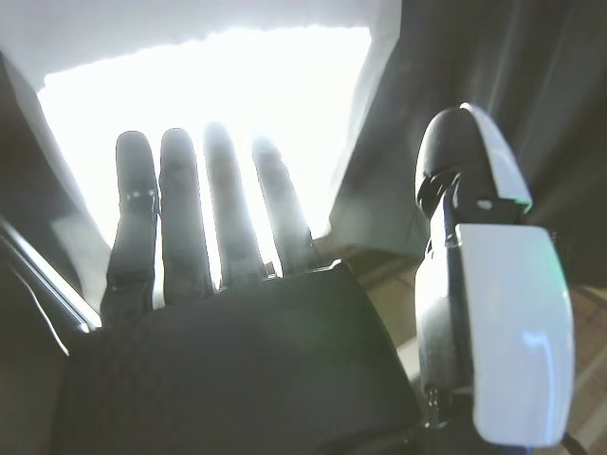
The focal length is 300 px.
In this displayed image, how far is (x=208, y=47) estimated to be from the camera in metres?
0.38

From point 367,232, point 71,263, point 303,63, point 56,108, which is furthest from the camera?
point 367,232

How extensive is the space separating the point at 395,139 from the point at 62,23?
0.66m

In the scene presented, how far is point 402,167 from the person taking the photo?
790 mm

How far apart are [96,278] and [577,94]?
3.822 ft

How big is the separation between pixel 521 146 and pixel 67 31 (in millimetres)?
922

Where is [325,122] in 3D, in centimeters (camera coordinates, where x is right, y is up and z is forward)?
(4.1, 24.6, 61.3)

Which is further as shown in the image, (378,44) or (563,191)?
(563,191)

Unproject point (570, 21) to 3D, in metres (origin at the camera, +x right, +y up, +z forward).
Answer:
(0.541, 0.454, 0.568)

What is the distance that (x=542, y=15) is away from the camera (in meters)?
0.57

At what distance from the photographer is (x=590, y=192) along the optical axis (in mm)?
703

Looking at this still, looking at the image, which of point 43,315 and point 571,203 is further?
point 571,203

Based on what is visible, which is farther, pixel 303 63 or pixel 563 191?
pixel 563 191

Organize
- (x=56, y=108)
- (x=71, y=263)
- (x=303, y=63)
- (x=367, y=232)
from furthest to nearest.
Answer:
(x=367, y=232), (x=71, y=263), (x=303, y=63), (x=56, y=108)

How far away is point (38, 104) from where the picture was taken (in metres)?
0.34

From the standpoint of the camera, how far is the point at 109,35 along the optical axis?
32.0 centimetres

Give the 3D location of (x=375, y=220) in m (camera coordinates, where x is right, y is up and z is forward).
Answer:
(0.216, 0.072, 0.942)

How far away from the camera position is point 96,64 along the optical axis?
1.092 feet

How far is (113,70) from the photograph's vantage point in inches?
13.59

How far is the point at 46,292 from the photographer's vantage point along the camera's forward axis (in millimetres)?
376

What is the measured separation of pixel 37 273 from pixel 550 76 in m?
1.03

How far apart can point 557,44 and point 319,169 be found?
0.57 metres

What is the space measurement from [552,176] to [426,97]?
40.0 centimetres
